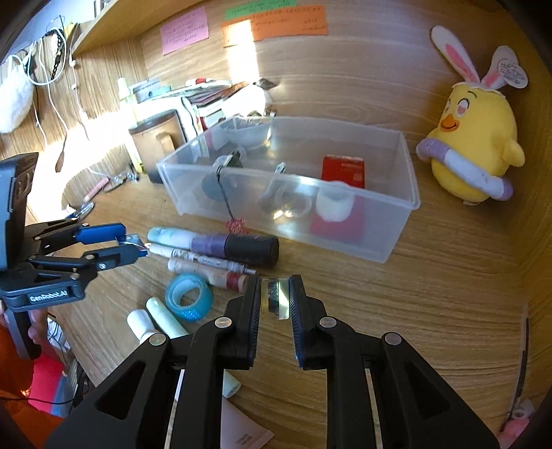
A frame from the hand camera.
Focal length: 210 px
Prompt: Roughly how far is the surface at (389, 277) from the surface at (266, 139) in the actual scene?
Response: Going straight from the surface at (389, 277) to the surface at (266, 139) covers 25.8cm.

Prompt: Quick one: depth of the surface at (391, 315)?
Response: Looking through the camera, the surface at (391, 315) is about 13.9cm away.

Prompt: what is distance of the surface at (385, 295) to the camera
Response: From the lens, the surface at (385, 295) is about 15.3cm away.

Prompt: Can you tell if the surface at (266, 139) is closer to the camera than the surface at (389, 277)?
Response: No

